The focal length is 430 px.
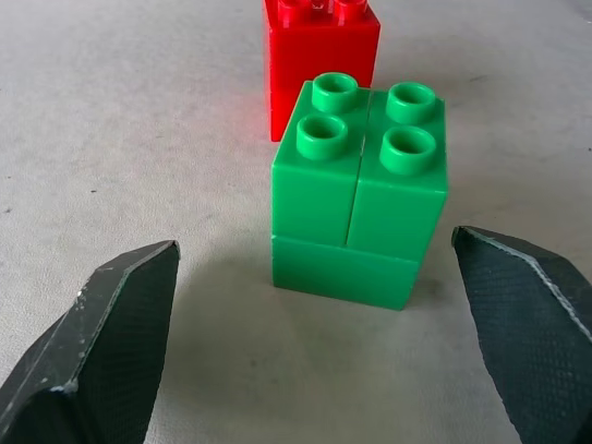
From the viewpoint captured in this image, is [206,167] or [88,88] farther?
[88,88]

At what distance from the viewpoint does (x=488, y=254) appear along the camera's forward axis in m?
0.089

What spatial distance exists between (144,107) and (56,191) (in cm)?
4.8

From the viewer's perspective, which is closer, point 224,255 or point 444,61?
point 224,255

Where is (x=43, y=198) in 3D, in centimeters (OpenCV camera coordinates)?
(-7.4, -0.7, 12.2)

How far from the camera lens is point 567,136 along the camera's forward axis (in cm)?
14.9

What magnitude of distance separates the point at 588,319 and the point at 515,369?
0.066 feet

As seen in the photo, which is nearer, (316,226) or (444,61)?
(316,226)

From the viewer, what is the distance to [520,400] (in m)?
0.076

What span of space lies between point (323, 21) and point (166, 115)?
6.4 cm

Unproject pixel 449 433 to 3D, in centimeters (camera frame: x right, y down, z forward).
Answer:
(2.9, 4.0, 8.1)

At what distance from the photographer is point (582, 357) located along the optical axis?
0.061m

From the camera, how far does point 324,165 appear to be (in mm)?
81

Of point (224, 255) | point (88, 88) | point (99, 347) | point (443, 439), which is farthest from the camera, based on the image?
point (88, 88)

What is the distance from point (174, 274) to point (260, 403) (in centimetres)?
3.5

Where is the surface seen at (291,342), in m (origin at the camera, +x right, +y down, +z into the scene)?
(-0.001, 0.026, 0.094)

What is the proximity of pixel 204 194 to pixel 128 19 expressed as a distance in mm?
135

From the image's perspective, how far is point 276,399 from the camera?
0.085 meters

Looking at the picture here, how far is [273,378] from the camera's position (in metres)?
0.088

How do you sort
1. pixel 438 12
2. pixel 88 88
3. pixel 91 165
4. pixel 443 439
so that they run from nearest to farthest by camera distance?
pixel 443 439, pixel 91 165, pixel 88 88, pixel 438 12

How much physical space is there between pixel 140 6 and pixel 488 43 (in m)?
0.171

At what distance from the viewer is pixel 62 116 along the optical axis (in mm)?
150

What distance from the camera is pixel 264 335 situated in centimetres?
9.5
